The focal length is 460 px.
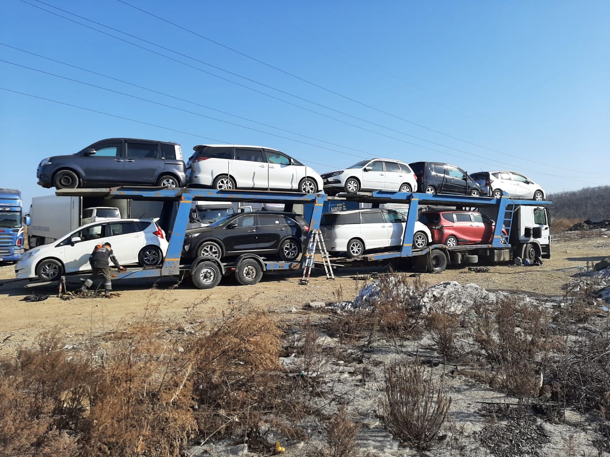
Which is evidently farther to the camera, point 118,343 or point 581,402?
point 581,402

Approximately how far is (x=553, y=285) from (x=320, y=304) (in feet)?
23.6

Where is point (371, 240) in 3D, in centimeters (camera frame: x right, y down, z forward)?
(215, 38, 1474)

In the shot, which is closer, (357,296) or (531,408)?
(531,408)

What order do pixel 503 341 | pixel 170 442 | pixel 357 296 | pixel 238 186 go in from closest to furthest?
1. pixel 170 442
2. pixel 503 341
3. pixel 357 296
4. pixel 238 186

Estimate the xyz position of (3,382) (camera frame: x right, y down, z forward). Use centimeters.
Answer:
(-212, 108, 320)

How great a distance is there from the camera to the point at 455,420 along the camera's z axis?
14.3 ft

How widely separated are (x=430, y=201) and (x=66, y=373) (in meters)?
14.1

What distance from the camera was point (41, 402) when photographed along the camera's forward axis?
3367 mm

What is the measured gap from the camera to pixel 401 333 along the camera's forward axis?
7.15 metres

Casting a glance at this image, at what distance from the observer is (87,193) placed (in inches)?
428

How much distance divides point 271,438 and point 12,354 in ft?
14.8

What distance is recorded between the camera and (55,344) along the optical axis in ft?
12.7

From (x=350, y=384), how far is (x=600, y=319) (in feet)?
18.5

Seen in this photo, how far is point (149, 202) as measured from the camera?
15109 mm

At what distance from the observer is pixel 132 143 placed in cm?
1176

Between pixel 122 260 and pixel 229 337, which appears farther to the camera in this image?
pixel 122 260

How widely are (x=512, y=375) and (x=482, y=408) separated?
1.98ft

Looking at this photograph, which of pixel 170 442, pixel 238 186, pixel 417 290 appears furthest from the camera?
pixel 238 186

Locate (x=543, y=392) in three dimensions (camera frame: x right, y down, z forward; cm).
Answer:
(255, 175, 486)

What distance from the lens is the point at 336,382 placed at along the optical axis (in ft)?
17.4

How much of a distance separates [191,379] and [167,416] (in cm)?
47

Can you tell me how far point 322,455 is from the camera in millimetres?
3559
